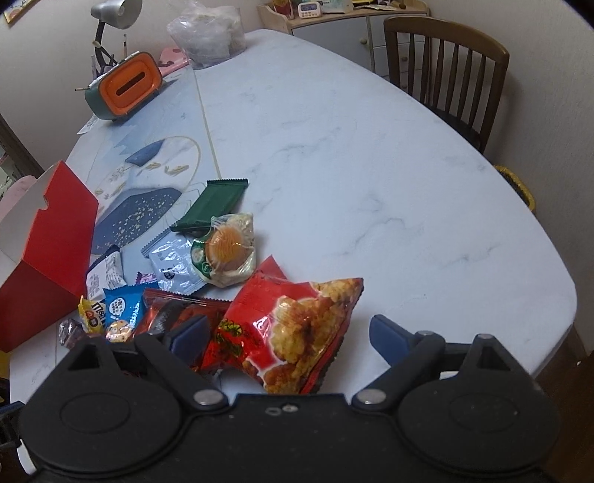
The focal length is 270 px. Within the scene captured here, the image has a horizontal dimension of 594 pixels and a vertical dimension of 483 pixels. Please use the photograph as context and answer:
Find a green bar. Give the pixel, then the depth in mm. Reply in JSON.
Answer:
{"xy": [215, 202], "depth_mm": 271}

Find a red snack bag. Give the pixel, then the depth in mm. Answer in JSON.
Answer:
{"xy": [293, 327], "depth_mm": 140}

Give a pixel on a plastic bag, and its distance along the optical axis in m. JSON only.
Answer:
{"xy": [208, 33], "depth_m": 0.551}

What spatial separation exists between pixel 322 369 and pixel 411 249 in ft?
0.407

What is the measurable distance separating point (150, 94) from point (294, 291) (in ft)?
2.388

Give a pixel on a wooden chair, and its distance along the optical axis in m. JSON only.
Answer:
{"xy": [449, 70], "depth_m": 0.666}

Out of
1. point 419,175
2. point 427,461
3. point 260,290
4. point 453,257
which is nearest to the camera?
point 427,461

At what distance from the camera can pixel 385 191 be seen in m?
0.252

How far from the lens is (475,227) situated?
209 mm

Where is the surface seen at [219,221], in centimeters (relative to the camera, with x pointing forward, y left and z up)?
(22.9, 6.1, 2.6)

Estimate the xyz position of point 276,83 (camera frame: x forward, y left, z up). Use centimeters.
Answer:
(44.1, 2.7, 31.1)

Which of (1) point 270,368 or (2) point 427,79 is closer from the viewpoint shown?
(1) point 270,368

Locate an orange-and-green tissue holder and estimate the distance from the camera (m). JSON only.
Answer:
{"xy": [126, 87], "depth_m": 0.518}

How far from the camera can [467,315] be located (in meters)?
0.174

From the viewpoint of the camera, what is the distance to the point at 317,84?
405 millimetres

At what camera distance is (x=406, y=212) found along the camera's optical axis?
9.22 inches

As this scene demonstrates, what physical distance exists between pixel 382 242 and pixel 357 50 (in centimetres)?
90.2

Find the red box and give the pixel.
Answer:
(51, 260)

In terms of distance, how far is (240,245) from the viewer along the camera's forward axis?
225 mm

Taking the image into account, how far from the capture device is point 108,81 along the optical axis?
47.0 centimetres

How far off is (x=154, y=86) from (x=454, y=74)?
92.7cm

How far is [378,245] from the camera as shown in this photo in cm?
22.4

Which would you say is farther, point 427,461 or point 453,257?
point 453,257
